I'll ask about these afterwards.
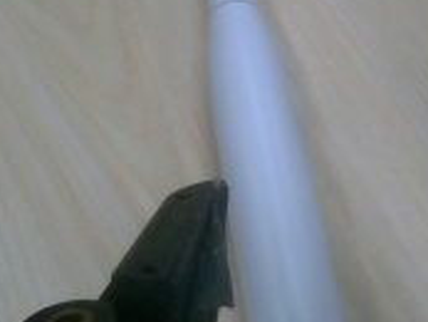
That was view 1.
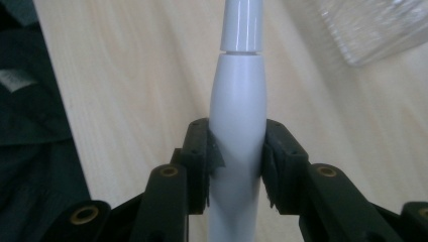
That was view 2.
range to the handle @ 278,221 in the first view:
14.7 centimetres.
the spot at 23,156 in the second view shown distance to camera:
21.4 centimetres.
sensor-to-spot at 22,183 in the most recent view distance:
21.8 centimetres.
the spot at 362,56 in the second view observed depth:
17.1 centimetres.
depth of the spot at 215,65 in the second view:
18.8 centimetres.
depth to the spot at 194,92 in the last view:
18.4 centimetres.
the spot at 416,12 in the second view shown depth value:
16.2 centimetres.
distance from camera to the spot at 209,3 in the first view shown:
18.5 centimetres.
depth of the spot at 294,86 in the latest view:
18.2 centimetres.
